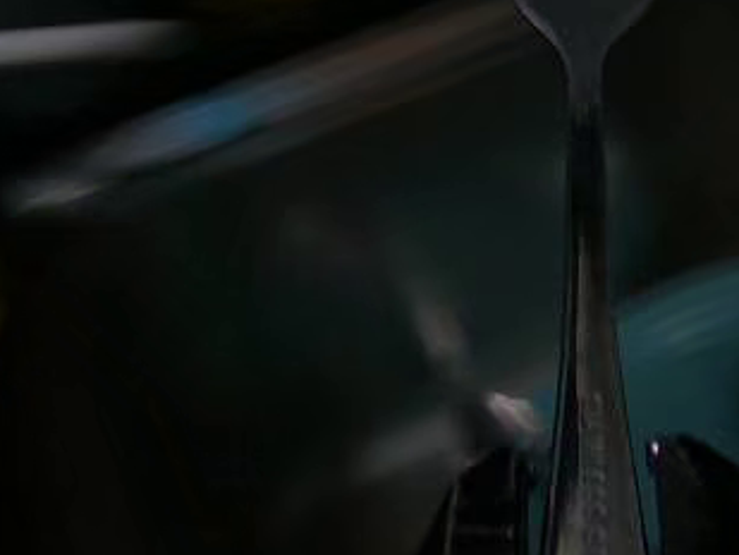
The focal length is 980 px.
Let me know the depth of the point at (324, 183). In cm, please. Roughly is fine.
I'd estimate 45 cm.
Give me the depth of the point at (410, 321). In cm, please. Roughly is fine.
49 cm from the camera.
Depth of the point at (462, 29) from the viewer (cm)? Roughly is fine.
45 cm.
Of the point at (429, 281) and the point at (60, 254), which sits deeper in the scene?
The point at (429, 281) is the more distant one.
